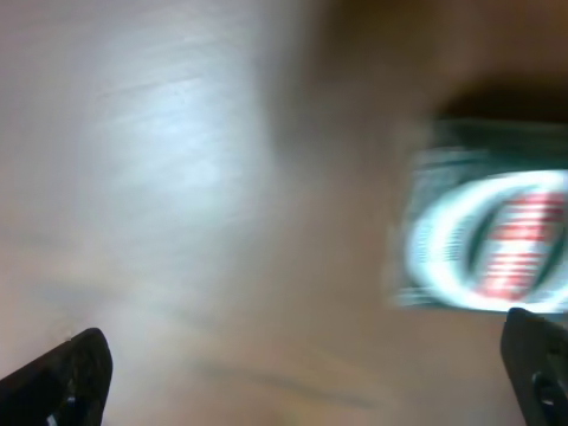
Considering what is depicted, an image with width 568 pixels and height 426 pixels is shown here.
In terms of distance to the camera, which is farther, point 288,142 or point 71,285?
point 71,285

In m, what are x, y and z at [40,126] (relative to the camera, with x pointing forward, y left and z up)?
(0.143, 0.089, 0.032)

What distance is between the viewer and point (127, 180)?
0.498 ft

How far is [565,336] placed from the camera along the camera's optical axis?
2.92 inches

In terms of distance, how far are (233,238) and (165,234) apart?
31mm

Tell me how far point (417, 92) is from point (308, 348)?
0.139 metres

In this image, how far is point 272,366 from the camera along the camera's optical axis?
0.701 feet

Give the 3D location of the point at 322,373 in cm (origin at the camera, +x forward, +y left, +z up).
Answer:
(21.1, -2.1, -8.8)

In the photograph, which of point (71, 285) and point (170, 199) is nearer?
point (170, 199)

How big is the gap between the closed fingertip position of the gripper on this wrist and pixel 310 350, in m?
0.112

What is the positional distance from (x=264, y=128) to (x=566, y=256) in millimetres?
102

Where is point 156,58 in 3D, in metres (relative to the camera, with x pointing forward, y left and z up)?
(0.121, 0.040, 0.049)

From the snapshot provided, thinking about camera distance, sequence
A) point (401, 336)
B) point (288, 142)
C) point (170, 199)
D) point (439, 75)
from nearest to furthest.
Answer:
point (439, 75)
point (288, 142)
point (170, 199)
point (401, 336)

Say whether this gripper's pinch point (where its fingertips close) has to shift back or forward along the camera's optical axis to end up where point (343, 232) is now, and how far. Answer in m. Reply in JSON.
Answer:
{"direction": "forward", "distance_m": 0.056}

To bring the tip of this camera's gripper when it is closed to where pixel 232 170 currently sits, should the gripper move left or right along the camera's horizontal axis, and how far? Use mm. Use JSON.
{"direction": "left", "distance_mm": 21}

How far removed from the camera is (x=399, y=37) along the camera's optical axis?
10.7 cm

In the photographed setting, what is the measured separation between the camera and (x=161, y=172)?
14.7cm

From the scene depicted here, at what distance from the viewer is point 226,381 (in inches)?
9.05

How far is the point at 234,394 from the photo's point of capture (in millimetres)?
238

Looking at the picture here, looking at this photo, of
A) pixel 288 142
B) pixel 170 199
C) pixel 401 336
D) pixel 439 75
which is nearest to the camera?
pixel 439 75

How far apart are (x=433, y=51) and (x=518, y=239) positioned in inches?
2.37

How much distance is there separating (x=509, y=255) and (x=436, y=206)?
28 millimetres

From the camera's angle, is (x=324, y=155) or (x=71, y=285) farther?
(x=71, y=285)

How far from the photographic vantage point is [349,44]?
110 millimetres

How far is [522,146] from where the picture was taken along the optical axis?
105mm

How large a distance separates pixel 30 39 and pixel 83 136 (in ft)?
0.112

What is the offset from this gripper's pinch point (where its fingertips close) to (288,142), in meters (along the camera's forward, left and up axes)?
(0.037, 0.001, 0.059)
